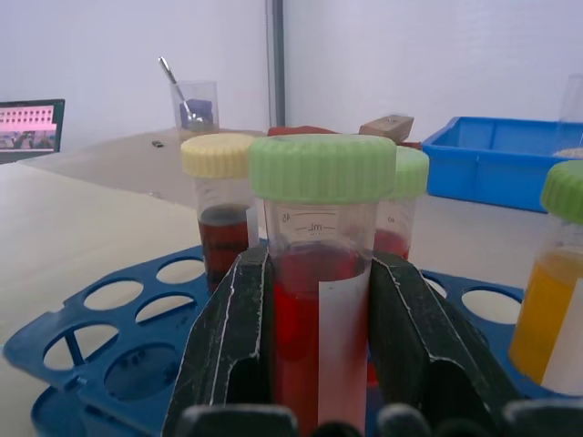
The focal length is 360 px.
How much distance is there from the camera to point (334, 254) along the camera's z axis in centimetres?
7.5

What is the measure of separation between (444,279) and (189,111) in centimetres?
62.5

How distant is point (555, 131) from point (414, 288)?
0.556m

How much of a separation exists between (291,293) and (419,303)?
0.027m

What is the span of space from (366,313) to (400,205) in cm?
5.7

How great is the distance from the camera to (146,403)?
0.114m

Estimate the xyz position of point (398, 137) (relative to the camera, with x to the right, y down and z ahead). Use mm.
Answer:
(157, -113, 507)

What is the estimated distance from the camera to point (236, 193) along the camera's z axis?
15.7cm

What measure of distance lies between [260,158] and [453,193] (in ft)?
1.213

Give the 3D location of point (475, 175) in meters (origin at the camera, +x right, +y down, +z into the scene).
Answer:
(0.194, -0.044, 0.369)

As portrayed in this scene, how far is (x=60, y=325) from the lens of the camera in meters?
0.151

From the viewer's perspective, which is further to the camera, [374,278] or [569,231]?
[569,231]

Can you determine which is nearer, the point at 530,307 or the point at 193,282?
the point at 530,307

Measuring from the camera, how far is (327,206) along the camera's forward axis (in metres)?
0.071

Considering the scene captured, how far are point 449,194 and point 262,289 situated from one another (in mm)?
376

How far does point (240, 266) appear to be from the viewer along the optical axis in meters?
0.079

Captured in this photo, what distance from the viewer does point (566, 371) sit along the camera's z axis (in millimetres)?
126

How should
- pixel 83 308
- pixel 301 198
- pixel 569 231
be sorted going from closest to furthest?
pixel 301 198 → pixel 569 231 → pixel 83 308

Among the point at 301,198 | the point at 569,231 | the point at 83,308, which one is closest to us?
the point at 301,198

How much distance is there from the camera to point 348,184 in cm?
6.8

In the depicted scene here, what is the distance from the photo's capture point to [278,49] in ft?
2.945

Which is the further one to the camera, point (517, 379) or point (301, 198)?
point (517, 379)

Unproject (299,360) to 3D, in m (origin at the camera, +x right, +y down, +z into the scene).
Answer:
(0.003, 0.033, 0.083)
